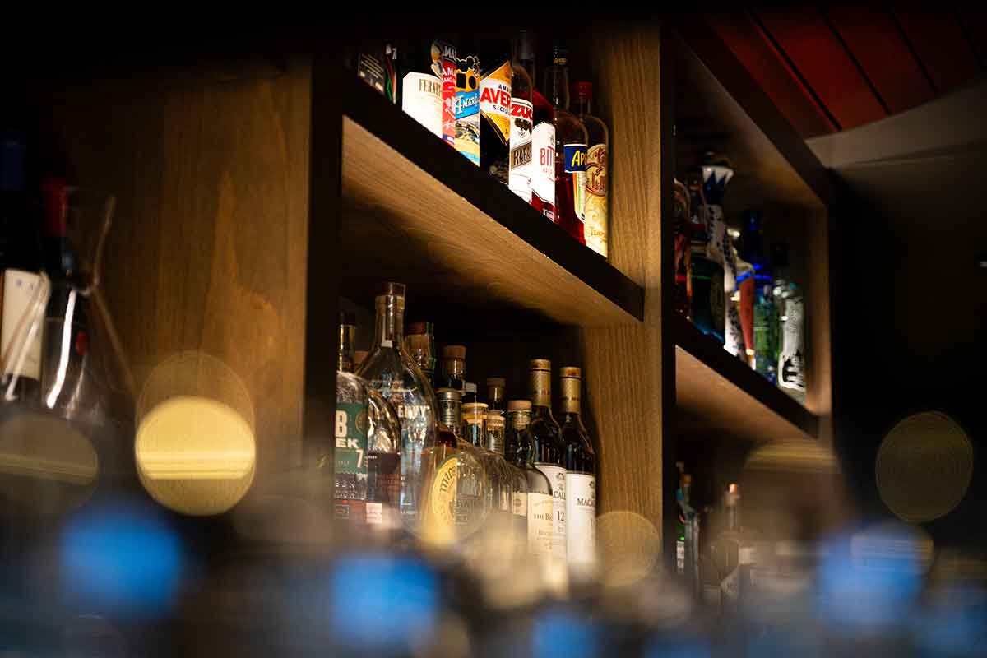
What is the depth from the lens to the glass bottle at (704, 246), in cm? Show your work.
Edge pixels: (701, 170), (704, 334)
True span across the view ≈ 28.9 cm
Span in pixels = sqrt((704 - 701)^2 + (334 - 170)^2) = 164 px
Focal length ≈ 1280 px
Distance from the camera = focal length * true span / span in pixels = 1280 * 28.9 / 164 = 225.6 cm
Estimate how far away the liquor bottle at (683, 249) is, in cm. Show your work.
Edge pixels: (681, 181), (683, 316)
True span across the view ≈ 21.3 cm
Span in pixels = sqrt((683 - 681)^2 + (316 - 181)^2) = 135 px
Distance from the camera = focal length * true span / span in pixels = 1280 * 21.3 / 135 = 202.0 cm
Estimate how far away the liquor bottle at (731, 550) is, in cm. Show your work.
Edge pixels: (725, 486), (736, 601)
True span across the view ≈ 22.7 cm
Span in pixels = sqrt((736 - 725)^2 + (601 - 486)^2) = 116 px
Distance from the camera = focal length * true span / span in pixels = 1280 * 22.7 / 116 = 250.5 cm
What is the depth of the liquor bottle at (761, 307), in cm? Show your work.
Edge pixels: (749, 210), (771, 382)
True span across the view ≈ 36.0 cm
Span in pixels = sqrt((771 - 749)^2 + (382 - 210)^2) = 173 px
Distance from the camera = focal length * true span / span in pixels = 1280 * 36.0 / 173 = 266.4 cm
